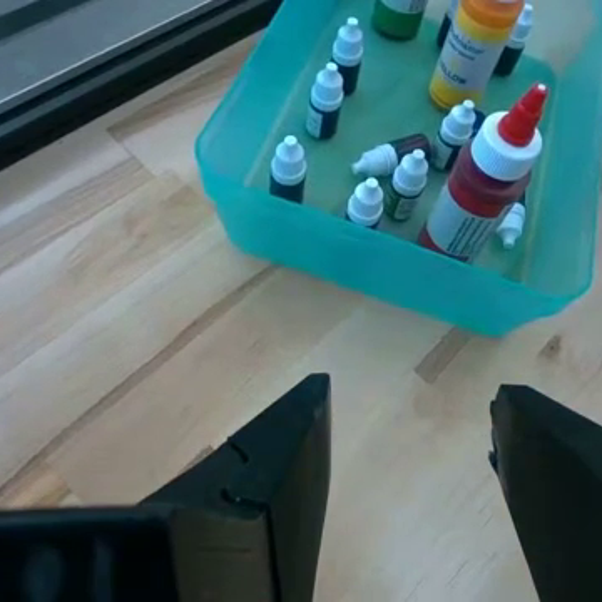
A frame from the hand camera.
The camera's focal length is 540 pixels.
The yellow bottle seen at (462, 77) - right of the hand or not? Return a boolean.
true

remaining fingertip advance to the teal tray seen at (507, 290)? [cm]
Looking down the gripper's axis, the fingertips are behind the teal tray seen at (507, 290) by 12.8 centimeters.

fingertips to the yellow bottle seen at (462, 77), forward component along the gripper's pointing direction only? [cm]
Projected onto the approach axis, the distance from the fingertips to the yellow bottle seen at (462, 77) comes to 27.0 centimeters.

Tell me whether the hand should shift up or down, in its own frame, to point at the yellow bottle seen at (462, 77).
In gripper coordinates, pointing straight at the yellow bottle seen at (462, 77) requires the gripper to move up.

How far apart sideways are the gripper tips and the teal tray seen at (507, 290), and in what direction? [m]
The off-center distance of the teal tray seen at (507, 290) from the gripper centerline is 0.050 meters right.

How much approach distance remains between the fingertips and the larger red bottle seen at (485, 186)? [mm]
Along where the gripper points, the separation between its tips and the larger red bottle seen at (485, 186) is 146 millimeters.

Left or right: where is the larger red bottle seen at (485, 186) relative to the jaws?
For alignment with the larger red bottle seen at (485, 186), the direction of travel is right.

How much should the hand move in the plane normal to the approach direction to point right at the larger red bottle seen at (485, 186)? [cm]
The in-plane displacement from the gripper axis to the larger red bottle seen at (485, 186) amounts to 4.1 centimeters right and 2.3 centimeters up.

